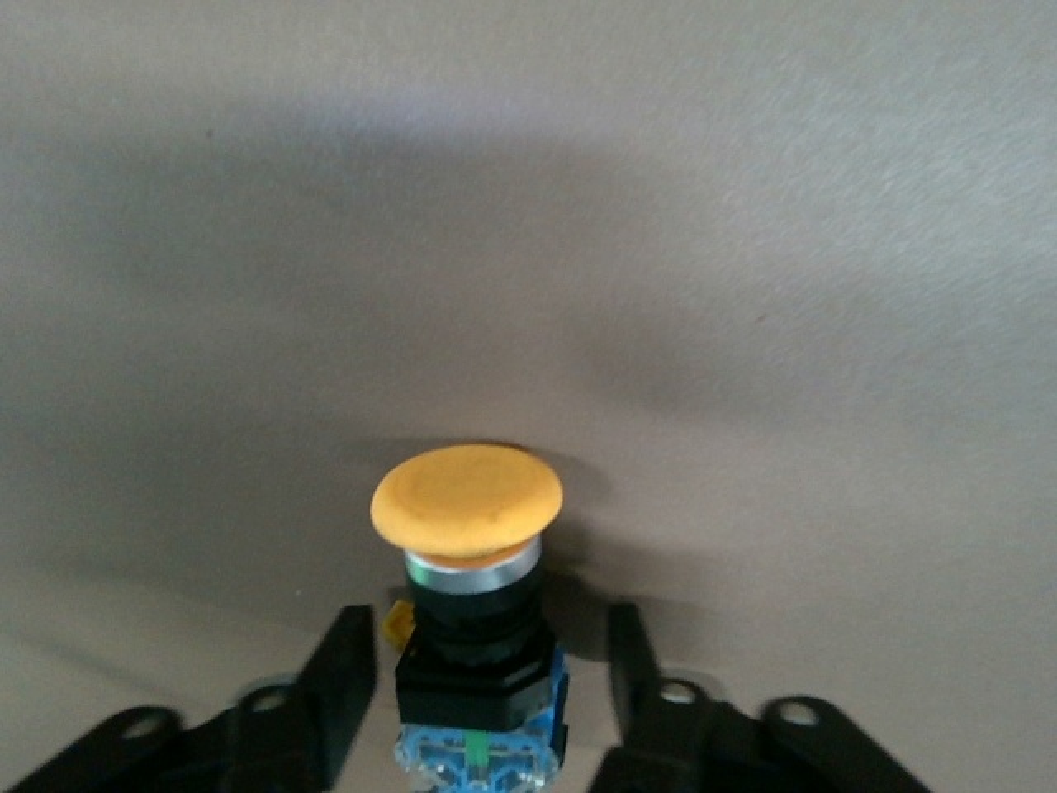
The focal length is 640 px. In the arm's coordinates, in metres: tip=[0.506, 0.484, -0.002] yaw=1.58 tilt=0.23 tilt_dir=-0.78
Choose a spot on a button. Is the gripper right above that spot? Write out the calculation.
Button: pixel (471, 635)
Where the gripper would land: (490, 631)
Offset right in the picture ≈ 0.003 m
Offset up in the picture ≈ 0.021 m
Picture right, in the arm's axes = (cos(yaw), sin(yaw)) = (cos(1.58), sin(1.58)) = (-0.009, 1.000)
Picture up, in the arm's axes = (-sin(yaw), cos(yaw)) = (-1.000, -0.009)
Move = offset right × picture right + offset up × picture up = 0.003 × (-0.009, 1.000) + 0.021 × (-1.000, -0.009) = (-0.021, 0.003) m
New position = tip + move = (0.506, 0.484) + (-0.021, 0.003) = (0.485, 0.487) m
Distance to move = √((-0.021)² + 0.003²) = 0.021 m
Lined up (within 0.02 m)? 0.021 ≥ 0.02, so no
